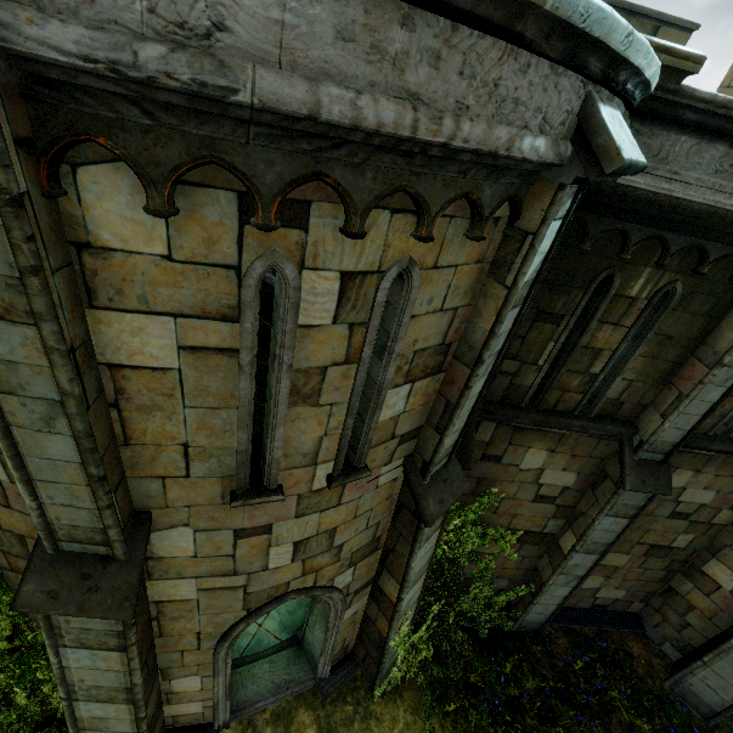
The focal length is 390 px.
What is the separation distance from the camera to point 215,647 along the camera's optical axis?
5.48 metres

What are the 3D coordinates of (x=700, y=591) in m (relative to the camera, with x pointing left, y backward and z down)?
(-7.64, -9.03, 5.13)

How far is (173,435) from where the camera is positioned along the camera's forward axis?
3.33 metres

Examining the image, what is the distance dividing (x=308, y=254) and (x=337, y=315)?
1.83 feet

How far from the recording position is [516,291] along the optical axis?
363cm

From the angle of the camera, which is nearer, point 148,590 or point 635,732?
point 148,590

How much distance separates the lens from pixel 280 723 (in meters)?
7.40

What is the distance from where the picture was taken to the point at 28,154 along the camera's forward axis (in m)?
1.89

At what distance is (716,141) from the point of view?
13.9ft

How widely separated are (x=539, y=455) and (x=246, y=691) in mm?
7007

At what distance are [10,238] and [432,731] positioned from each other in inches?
391

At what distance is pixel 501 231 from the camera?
350 centimetres

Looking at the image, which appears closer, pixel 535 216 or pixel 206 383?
pixel 206 383

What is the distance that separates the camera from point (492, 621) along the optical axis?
31.5 ft

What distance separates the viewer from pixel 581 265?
17.0ft

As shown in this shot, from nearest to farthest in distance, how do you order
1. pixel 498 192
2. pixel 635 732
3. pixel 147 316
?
pixel 147 316 → pixel 498 192 → pixel 635 732

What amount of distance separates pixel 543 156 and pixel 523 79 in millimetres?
600

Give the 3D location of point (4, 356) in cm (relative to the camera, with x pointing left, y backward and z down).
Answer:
(223, -239, -6)

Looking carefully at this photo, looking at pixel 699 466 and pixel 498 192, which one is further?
pixel 699 466

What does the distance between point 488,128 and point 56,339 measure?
2866 mm

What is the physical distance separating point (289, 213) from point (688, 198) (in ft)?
15.4

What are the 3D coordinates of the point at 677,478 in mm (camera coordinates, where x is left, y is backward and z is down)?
(-6081, -7667, 2176)

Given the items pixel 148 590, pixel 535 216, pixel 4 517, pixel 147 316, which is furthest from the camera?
pixel 148 590
